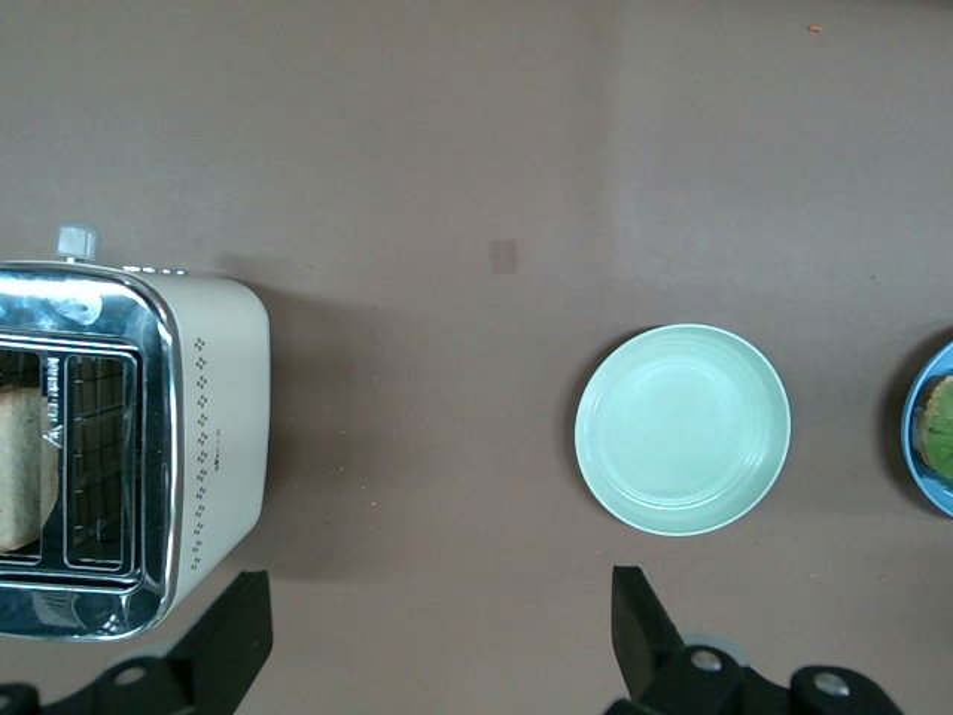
I need to line up with the mint-green plate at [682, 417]. How far sideways?
[1] 19.9 cm left [2] 19.9 cm right
Answer: [2] 19.9 cm right
Determine, in the wrist camera frame, whether the TCP must shift up or down to point straight at the toaster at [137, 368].
[1] down [2] up
Answer: [2] up
In this picture, how far from the camera is the mint-green plate?
[1] 28.5 cm [2] 15.0 cm [3] 54.1 cm [4] 7.9 cm
Answer: [3] 54.1 cm
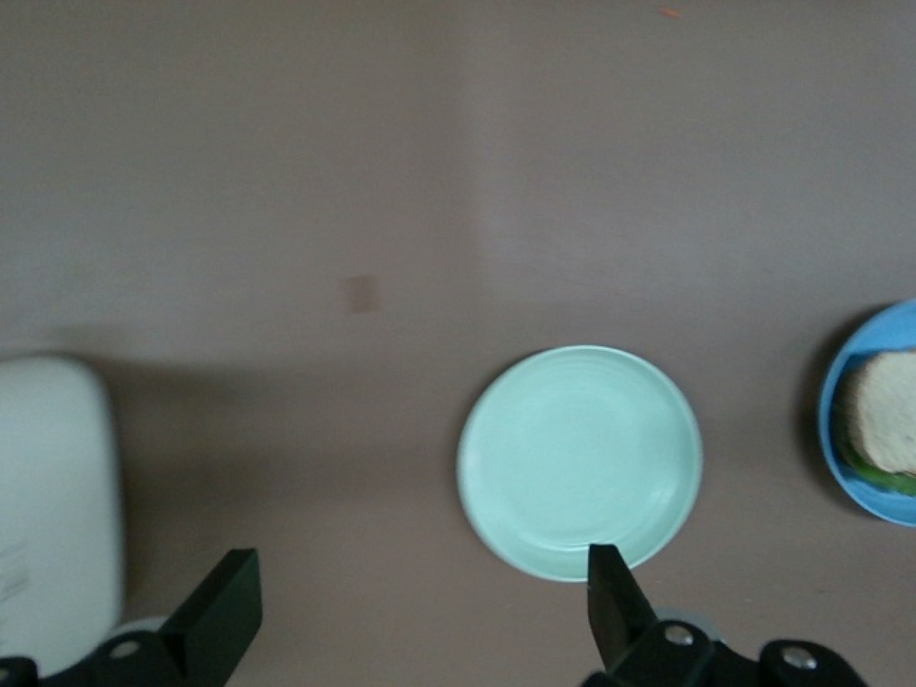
I need to line up with the pale mint-green plate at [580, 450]. How far sideways?
[1] 11.0 cm left [2] 11.0 cm right
Answer: [2] 11.0 cm right
In this picture, how far from the camera is the pale mint-green plate?
[1] 12.1 cm [2] 47.1 cm [3] 6.2 cm [4] 23.9 cm
Answer: [2] 47.1 cm
